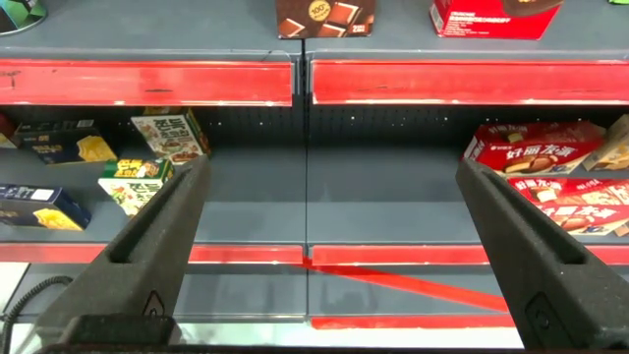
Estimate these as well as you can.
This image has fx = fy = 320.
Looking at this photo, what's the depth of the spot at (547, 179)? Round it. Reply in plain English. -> Maybe 73 cm.
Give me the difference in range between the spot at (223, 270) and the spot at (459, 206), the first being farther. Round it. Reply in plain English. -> The spot at (223, 270) is 29 cm farther back.
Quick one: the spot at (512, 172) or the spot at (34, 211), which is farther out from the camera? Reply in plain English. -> It's the spot at (512, 172).
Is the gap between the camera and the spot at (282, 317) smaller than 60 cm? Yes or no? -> No
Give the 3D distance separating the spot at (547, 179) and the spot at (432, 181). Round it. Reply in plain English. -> Around 25 cm, point to point.
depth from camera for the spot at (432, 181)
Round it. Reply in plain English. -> The spot at (432, 181) sits about 74 cm away.
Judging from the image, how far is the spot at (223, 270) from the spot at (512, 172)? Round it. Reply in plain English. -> Straight line: 81 cm.
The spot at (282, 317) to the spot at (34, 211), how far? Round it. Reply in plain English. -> Around 63 cm, point to point.
